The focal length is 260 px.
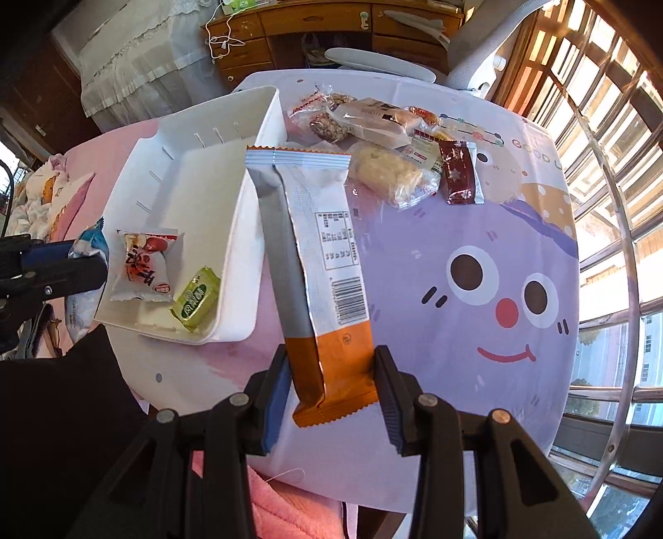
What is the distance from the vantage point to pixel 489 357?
22.1 cm

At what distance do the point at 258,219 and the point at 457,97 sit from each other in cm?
41.8

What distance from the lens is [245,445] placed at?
6.5 centimetres

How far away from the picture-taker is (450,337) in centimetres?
23.2

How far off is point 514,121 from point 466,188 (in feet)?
0.865

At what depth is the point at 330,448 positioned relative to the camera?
21.8cm

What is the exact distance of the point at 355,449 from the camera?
0.705 ft

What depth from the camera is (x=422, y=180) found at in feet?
0.817

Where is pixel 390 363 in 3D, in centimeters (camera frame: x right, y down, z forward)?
(2.5, 3.3, 10.1)

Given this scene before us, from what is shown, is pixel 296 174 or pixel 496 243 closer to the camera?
pixel 296 174

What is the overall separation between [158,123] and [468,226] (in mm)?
481

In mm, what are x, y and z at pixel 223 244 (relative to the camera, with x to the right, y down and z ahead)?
(-133, -50, 287)

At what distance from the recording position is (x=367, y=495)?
7.81 inches

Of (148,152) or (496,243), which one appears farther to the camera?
(148,152)

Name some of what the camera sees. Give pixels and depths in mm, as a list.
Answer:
- bin [245,257]: 218 mm
- small green packet [197,299]: 252 mm
- cartoon tablecloth [477,249]: 252 mm
- red-and-white packet [145,265]: 252 mm
- dark red bar [458,174]: 253 mm

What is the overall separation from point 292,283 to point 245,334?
0.164 m

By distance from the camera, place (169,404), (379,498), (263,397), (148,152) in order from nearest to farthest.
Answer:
(263,397)
(379,498)
(169,404)
(148,152)

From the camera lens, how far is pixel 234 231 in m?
0.190
